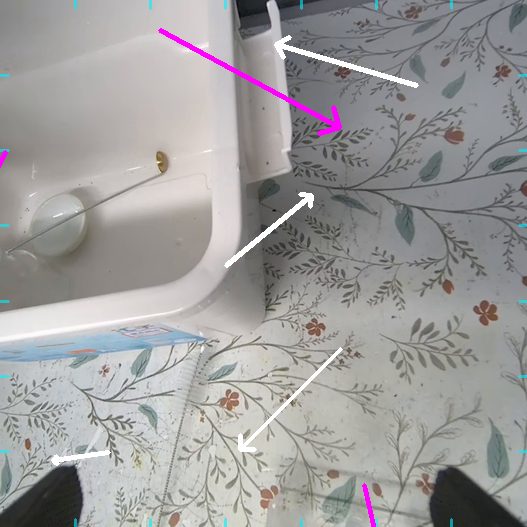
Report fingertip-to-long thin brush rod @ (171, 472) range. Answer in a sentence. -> I'd put it at 232 millimeters.
